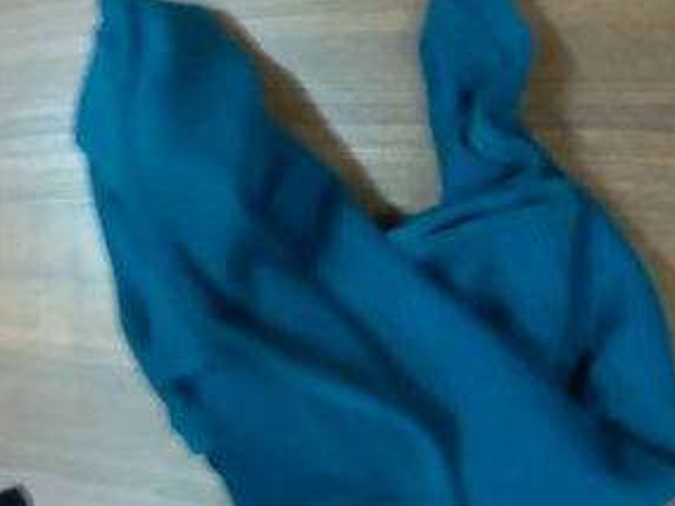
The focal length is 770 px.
What is the depth separation between the point at column 647, row 269 and the point at column 222, row 53, the farther of the two? Measure in centimeters. Use a full sentence.
The difference in camera distance, the point at column 222, row 53 minus the point at column 647, row 269, is 7.4 centimeters.
In terms of depth, which comes first from the camera: the point at column 284, row 146 or the point at column 450, row 421? Use a full sentence.
From the camera's viewpoint, the closer of the point at column 284, row 146 and the point at column 450, row 421 is the point at column 450, row 421.
Depth estimate for the point at column 326, row 169, please. Measure in centimeters. Use a full sentence.
Relative to the camera, the point at column 326, row 169 sits at a depth of 43.0 centimeters.
Measure the point at column 284, row 146 to the point at column 326, row 169, straight line. Measure in centimeters. Use a full sentence.
The actual distance between the point at column 284, row 146 and the point at column 326, row 169 is close to 2.8 centimeters.
Straight-line distance, the point at column 222, row 53 to the point at column 647, row 269? Measure in centimeters. Reply in plain English.
Straight-line distance, the point at column 222, row 53 to the point at column 647, row 269: 26.3 centimeters.
How far do you reckon the point at column 345, row 188 is from the point at column 450, row 421? Measure in centimeters. Use a full sentence.
Measured in 3D, the distance from the point at column 345, row 188 to the point at column 450, row 421 is 13.9 centimeters.
Where along the depth axis is the point at column 284, row 473, counting from the camera? Measure in centimeters. Use a full sentence.
The depth of the point at column 284, row 473 is 41.3 centimeters.
What's the range from the camera to the point at column 345, row 188? Measure in centimeters. Use a full sentence.
The camera is separated from the point at column 345, row 188 by 42.8 centimeters.
